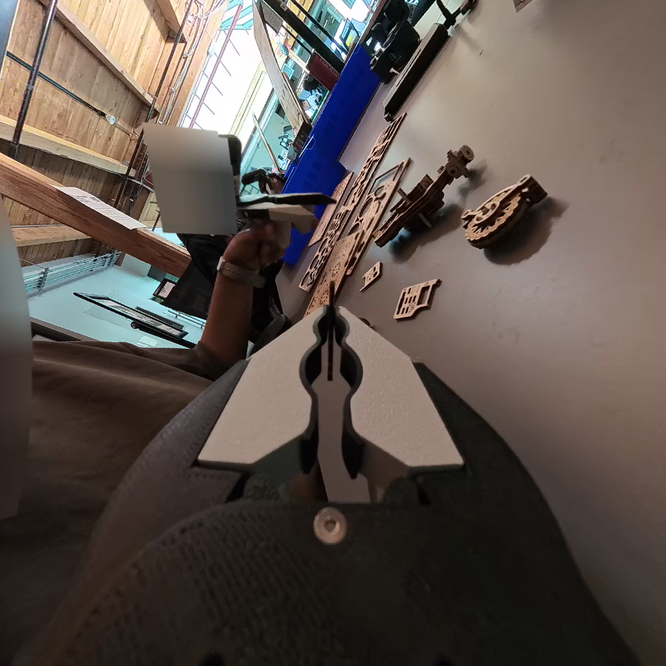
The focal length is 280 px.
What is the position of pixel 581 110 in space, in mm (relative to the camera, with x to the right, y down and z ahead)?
(143, -128, 161)

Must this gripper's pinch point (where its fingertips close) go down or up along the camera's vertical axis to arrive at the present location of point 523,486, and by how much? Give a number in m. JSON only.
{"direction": "down", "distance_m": 0.047}

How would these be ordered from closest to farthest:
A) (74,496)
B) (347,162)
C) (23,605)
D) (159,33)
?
(23,605), (74,496), (347,162), (159,33)

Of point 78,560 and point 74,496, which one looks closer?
point 78,560

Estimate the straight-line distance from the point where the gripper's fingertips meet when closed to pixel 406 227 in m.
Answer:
0.15

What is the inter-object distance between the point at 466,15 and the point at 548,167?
45.1 centimetres

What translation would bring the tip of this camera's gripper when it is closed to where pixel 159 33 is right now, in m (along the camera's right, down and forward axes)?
(-2.766, -4.762, 4.309)

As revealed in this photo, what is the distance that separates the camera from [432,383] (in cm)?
8.6

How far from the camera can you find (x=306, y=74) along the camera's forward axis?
13.413 feet

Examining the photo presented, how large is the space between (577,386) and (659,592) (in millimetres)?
59

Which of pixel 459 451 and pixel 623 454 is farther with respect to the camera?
pixel 623 454

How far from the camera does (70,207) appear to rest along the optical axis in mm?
1646

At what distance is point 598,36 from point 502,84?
0.08m

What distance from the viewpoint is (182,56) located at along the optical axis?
480.9 cm

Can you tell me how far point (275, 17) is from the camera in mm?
2342

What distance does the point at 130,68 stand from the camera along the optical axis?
424.2 centimetres

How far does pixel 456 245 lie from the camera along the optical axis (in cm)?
20.5

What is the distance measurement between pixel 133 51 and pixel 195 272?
516.7 centimetres

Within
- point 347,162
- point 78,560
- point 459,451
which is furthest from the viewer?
point 347,162

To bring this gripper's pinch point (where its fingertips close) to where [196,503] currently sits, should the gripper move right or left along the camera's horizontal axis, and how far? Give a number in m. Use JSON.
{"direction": "left", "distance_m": 0.028}

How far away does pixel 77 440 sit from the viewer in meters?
0.23

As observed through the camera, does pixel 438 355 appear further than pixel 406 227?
No

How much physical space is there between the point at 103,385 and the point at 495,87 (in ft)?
1.53

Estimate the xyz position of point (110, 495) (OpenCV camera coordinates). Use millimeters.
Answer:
(-157, 114, 197)

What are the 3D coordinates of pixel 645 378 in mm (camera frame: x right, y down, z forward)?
(103, 15, 92)

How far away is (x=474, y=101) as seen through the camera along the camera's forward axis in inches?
10.87

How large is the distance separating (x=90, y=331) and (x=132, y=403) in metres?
4.60
